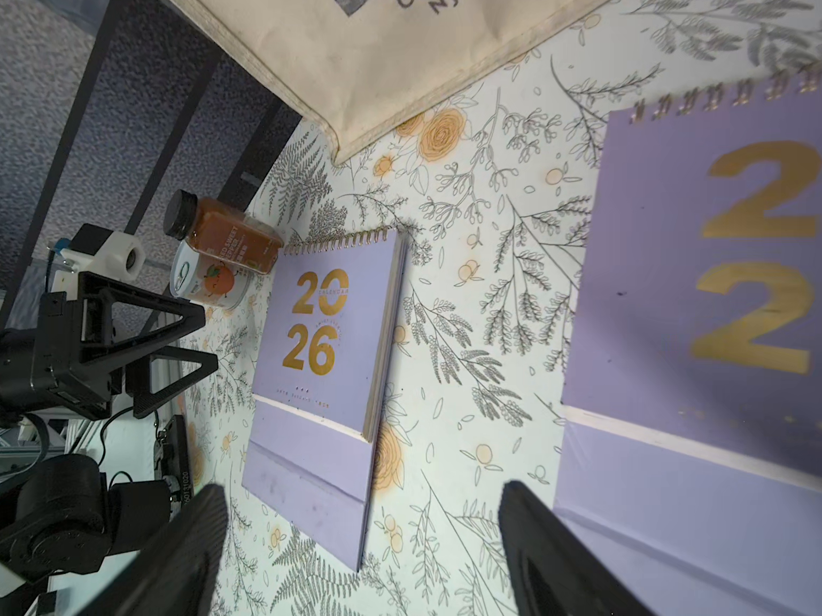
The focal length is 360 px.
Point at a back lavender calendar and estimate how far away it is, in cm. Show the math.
Location: (718, 343)
Edge pixels: (714, 95), (714, 446)
Size in pixels = 446 - 95 = 351 px
True size ≈ 13.6 cm
Depth = focal length × true size / size in pixels = 360 × 13.6 / 351 = 13.9 cm
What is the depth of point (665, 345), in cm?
14.6
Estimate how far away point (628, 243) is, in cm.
16.2
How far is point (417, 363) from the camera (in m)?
0.24
